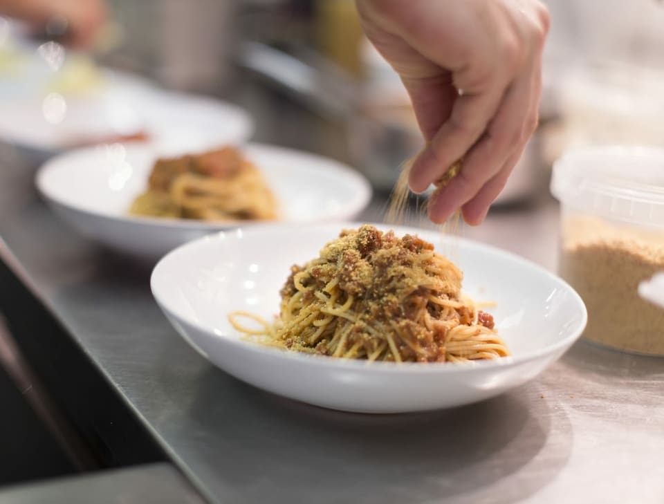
**how far away is the spot at (127, 278) from the spaghetti near (378, 305)**
Around 28.5 cm.

**how far away is the plate rim near (375, 366) from the second plate of pasta near (194, 193)**
Around 40.2 cm.

**how far away is the spot at (651, 376) from the spot at (178, 272)**
Around 30.9 cm.

**For my depth test, please say which of the second plate of pasta near (194, 193) and the plate rim near (375, 366) is the farther object.**
The second plate of pasta is further away.

